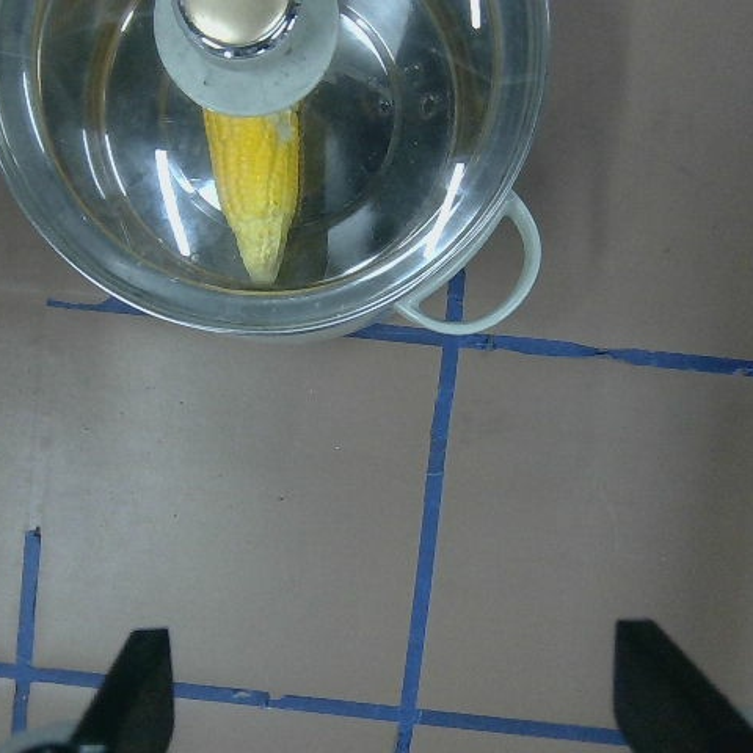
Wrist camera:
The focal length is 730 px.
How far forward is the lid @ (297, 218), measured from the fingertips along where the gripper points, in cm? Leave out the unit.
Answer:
25.1
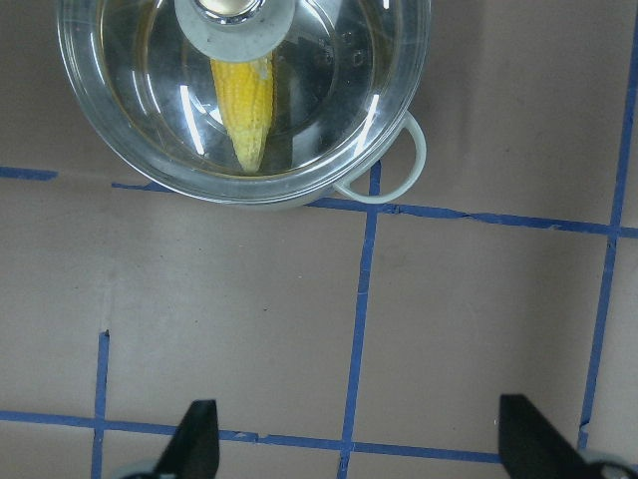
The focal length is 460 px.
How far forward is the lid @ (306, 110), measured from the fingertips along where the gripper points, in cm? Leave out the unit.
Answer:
26.0
